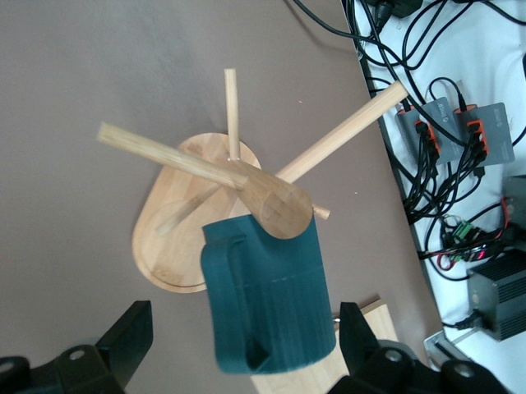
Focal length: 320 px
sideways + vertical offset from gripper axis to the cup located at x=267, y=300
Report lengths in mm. Right: 11 millimeters and up: 3 millimeters.
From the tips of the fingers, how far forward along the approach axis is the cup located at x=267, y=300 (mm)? Roughly 21 millimeters.
